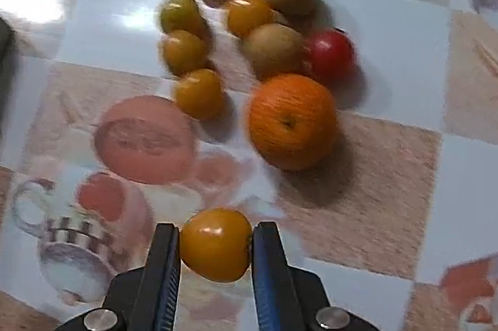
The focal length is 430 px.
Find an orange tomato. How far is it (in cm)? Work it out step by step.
Position in the image: (217, 237)
Edges: (212, 280), (217, 208)
Apparent size = sqrt((217 - 212)^2 + (280 - 208)^2) = 72 px
True size: about 2.1 cm
Distance = focal length * true size / apparent size = 430 * 2.1 / 72 = 12.5 cm
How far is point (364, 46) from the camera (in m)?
0.188
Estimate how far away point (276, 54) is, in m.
0.173
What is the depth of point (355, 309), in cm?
15.9
